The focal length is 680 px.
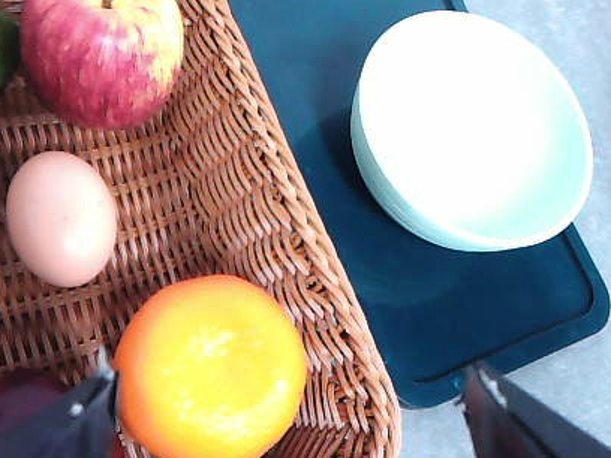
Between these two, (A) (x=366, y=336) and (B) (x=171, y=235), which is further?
(B) (x=171, y=235)

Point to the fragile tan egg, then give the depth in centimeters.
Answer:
[62,219], 27.6 centimeters

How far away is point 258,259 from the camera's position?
0.318m

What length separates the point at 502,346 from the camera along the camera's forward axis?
0.386 metres

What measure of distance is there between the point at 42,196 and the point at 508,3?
0.360 meters

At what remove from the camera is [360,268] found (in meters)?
0.373

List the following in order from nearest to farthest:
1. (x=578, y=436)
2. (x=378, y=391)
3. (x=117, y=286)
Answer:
(x=578, y=436)
(x=378, y=391)
(x=117, y=286)

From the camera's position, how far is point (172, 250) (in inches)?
13.03

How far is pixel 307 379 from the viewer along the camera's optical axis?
300mm

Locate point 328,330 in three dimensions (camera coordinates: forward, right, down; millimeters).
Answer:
(297, 10, 44)

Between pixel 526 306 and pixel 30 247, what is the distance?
0.274 metres

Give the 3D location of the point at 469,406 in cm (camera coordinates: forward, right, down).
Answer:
(12.5, 3.0, 3.3)

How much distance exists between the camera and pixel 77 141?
0.332m

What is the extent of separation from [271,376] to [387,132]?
188 millimetres

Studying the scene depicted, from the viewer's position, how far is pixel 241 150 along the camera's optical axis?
31.8 cm

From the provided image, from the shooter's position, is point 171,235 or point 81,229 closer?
point 81,229

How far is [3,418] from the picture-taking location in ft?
0.752

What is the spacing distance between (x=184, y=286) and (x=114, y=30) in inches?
4.31
